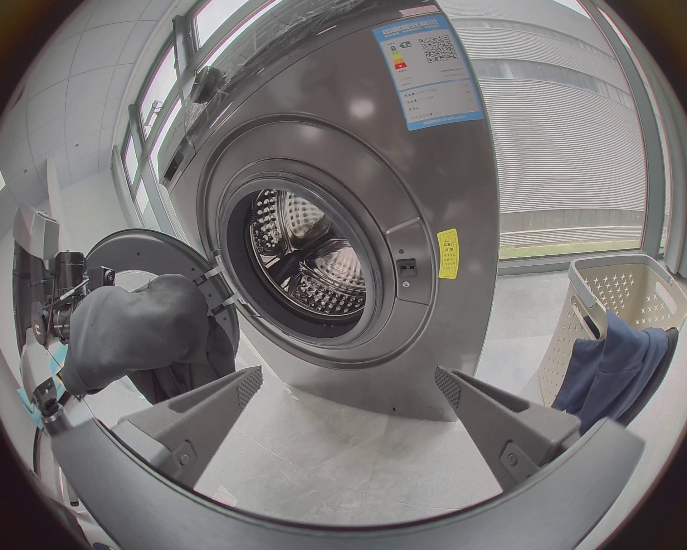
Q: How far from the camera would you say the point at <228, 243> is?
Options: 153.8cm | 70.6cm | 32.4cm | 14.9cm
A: 32.4cm
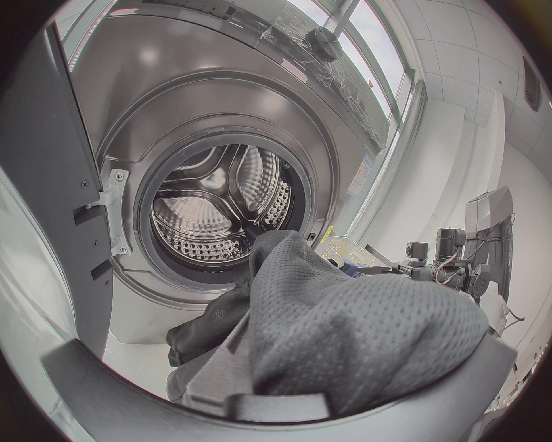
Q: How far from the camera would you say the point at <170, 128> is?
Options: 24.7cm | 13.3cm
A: 13.3cm
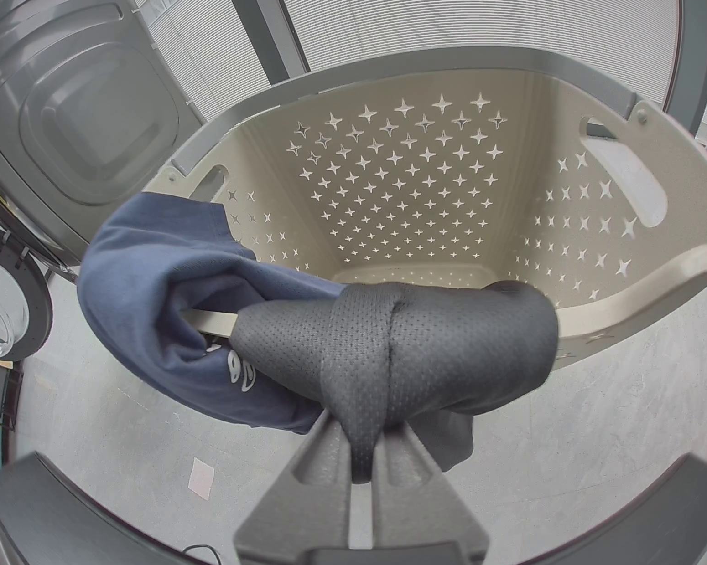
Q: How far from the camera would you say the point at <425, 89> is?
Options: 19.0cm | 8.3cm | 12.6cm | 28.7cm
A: 19.0cm
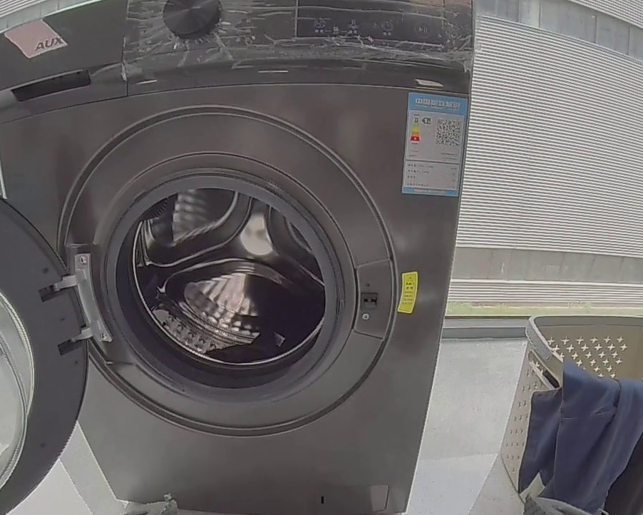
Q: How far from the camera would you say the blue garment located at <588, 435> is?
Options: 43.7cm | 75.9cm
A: 43.7cm
